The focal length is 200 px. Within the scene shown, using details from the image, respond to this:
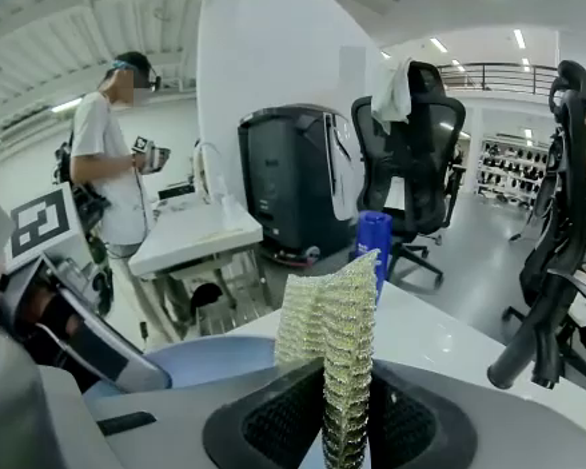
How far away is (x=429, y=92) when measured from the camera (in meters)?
0.638

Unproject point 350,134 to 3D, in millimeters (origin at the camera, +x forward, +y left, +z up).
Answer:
(1465, -412, 789)

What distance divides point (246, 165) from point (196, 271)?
3.284ft

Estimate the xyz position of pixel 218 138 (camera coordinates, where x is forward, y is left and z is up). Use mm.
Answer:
(1416, 548, 682)

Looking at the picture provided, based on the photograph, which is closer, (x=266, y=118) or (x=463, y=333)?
(x=463, y=333)

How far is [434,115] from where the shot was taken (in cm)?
67.2

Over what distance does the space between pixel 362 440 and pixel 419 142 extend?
1.039 m

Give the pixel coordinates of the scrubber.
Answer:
[331,334]

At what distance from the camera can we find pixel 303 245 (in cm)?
137.0

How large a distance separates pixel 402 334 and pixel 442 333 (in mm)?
71

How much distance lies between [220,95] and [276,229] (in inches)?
41.27

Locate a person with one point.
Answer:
(107, 175)

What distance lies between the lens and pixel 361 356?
0.230 ft

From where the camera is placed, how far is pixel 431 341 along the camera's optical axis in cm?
24.2

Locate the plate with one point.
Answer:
[195, 362]

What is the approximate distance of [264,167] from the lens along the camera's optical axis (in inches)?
52.59

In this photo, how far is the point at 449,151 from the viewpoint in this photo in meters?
0.694

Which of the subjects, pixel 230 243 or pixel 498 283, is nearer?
pixel 230 243

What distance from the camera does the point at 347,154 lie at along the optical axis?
1454 millimetres

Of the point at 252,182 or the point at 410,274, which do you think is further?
the point at 252,182
